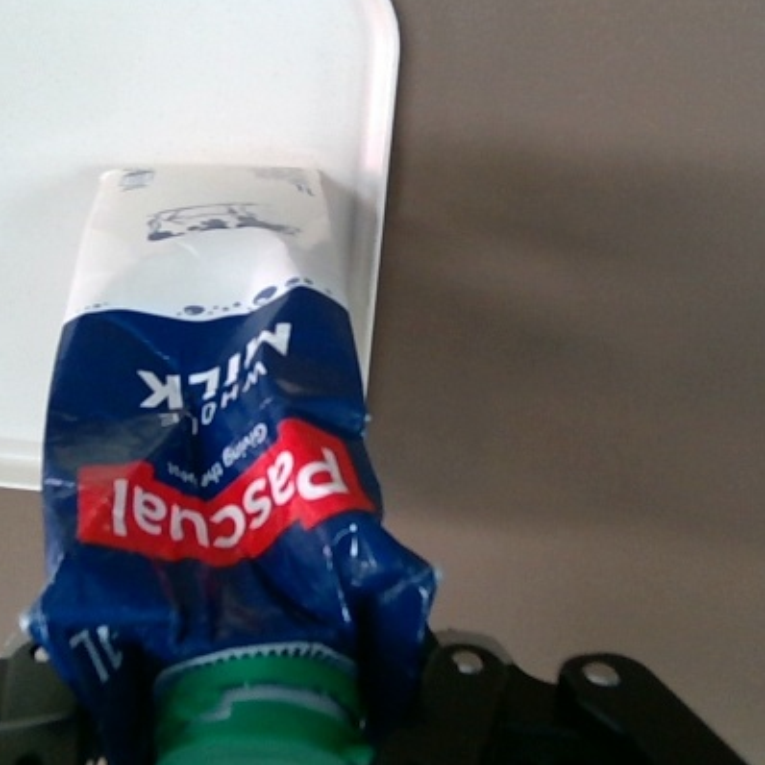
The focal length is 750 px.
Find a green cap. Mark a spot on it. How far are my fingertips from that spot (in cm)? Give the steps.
Where the fingertips would meet: pixel (263, 594), depth ~ 16.4 cm
Green cap: pixel (250, 714), depth ~ 9.9 cm
Forward = object depth - fingertip depth = 9.9 - 16.4 = -6.5 cm
Right of the fingertips ~ 0.3 cm
Down from the fingertips ~ -0.8 cm
Distance = sqrt(forward**2 + right**2 + down**2) = sqrt((-6.5)**2 + 0.3**2 + (-0.8)**2) = 6.6 cm
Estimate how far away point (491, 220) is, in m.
0.270
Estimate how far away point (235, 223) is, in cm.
18.9
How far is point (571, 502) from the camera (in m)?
0.315
